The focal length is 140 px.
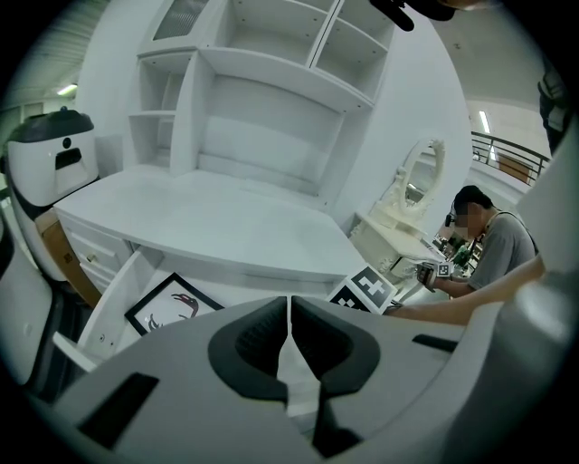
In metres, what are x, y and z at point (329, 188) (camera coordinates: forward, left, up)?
(0.684, -0.219, 0.220)

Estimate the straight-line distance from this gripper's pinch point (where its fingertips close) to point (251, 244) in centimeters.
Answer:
20.5

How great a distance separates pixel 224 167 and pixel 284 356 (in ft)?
2.698

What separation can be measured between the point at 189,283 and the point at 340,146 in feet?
2.768

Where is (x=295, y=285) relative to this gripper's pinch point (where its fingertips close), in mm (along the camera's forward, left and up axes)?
(287, -15, -112)

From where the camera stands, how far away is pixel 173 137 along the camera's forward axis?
1.205 feet

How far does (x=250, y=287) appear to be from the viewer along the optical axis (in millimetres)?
342

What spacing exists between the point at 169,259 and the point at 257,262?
27.8cm

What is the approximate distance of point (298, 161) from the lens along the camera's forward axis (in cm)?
73.0

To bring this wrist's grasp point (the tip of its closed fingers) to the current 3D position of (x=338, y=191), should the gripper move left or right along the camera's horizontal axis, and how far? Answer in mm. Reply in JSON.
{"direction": "right", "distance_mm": 230}

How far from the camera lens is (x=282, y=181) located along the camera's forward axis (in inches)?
30.12

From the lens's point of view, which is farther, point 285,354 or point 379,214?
point 379,214

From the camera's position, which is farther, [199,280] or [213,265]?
[213,265]

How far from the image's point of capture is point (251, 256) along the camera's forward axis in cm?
26.5

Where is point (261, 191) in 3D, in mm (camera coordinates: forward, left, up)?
(615, 119, 178)

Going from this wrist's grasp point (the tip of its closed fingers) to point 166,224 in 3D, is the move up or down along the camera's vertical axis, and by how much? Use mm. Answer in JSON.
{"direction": "up", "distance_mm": 66}

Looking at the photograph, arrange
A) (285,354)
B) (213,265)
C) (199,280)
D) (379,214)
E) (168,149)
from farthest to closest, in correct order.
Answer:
1. (379,214)
2. (168,149)
3. (213,265)
4. (199,280)
5. (285,354)

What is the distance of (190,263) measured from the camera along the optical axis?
1.084ft

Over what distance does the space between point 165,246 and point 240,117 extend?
0.703 meters

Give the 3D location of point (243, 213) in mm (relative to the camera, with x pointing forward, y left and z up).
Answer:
(398, 131, 50)

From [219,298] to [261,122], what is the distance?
2.555 ft

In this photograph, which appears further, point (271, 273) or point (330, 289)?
point (330, 289)

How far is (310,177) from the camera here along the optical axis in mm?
786

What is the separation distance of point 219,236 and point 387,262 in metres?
0.822

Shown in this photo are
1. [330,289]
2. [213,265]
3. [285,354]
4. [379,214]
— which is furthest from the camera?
[379,214]

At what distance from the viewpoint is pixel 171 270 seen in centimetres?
28.9

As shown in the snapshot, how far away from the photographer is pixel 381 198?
0.944m
